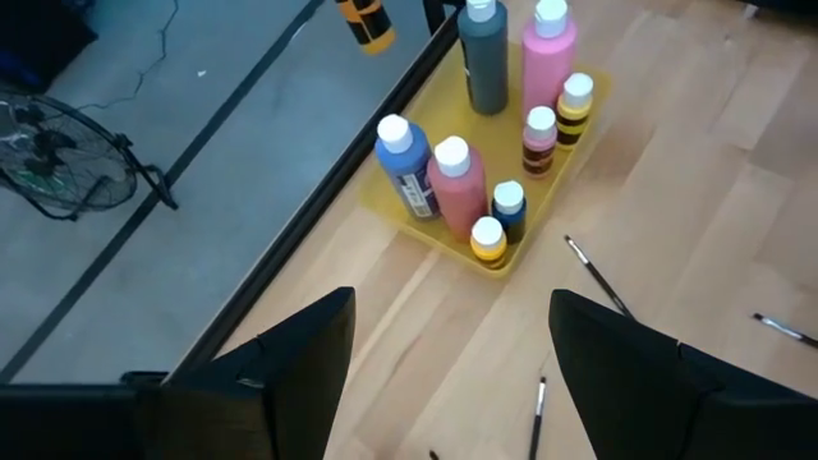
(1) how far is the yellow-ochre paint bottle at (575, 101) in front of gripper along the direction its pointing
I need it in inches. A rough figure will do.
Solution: 13 in
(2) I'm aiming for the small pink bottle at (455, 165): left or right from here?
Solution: Right
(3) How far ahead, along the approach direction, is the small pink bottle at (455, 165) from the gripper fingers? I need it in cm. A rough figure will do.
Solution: 24 cm
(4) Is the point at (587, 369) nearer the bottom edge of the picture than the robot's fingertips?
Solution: Yes
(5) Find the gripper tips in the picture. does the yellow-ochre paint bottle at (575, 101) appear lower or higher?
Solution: Higher
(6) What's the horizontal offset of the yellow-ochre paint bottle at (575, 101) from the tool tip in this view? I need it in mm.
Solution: Right: 152 mm
